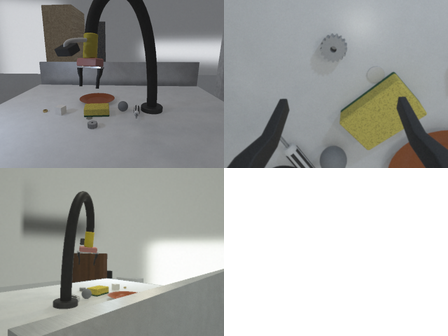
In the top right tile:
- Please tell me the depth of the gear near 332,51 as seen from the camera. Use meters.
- approx. 0.238 m
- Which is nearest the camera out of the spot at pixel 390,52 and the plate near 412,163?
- the spot at pixel 390,52
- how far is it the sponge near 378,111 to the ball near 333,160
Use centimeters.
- approx. 10.2 cm
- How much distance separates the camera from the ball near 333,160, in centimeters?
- approx. 28.3 cm
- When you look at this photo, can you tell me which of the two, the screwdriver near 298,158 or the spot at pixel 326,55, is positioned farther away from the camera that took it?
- the screwdriver near 298,158
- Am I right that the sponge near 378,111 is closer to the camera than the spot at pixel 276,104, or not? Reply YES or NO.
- YES
